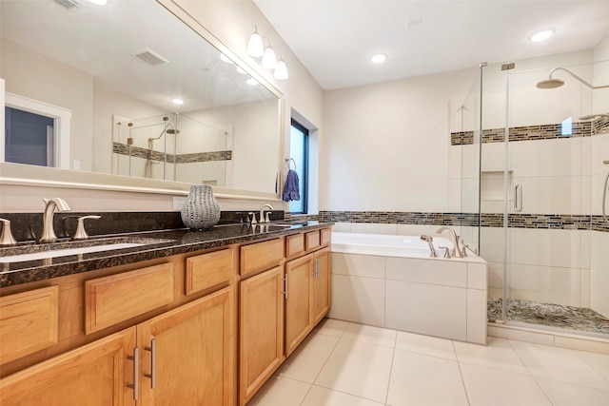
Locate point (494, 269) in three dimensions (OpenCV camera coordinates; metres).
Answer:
(1.81, 0.64, 2.55)

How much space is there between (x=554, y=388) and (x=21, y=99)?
2.83 m

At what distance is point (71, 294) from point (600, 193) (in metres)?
3.60

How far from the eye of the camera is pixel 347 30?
2406 millimetres

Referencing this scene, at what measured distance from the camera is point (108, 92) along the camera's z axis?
117 cm

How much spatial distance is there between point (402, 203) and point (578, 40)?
7.12 ft

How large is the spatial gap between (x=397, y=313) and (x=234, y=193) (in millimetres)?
1653

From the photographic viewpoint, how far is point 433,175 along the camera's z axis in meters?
3.15

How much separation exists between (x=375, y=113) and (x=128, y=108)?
284 cm

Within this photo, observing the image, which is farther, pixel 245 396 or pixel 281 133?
pixel 281 133

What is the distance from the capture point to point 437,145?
313cm

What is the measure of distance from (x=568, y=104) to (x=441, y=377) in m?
2.80

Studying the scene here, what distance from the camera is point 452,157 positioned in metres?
3.07

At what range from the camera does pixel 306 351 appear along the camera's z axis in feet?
6.18

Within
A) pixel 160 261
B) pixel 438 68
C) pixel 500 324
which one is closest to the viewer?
pixel 160 261

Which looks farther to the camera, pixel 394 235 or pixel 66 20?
pixel 394 235

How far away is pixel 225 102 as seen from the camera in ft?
6.21

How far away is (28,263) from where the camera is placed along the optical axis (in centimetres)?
56

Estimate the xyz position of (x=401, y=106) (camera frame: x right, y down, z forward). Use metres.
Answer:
(1.19, -1.19, 3.28)

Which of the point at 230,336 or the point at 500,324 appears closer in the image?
the point at 230,336

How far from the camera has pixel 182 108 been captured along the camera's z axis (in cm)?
154

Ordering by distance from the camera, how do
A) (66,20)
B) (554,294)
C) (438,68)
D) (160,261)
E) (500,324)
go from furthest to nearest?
(438,68)
(554,294)
(500,324)
(66,20)
(160,261)

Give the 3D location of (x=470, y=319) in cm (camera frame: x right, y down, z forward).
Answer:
(126, 89, 203)
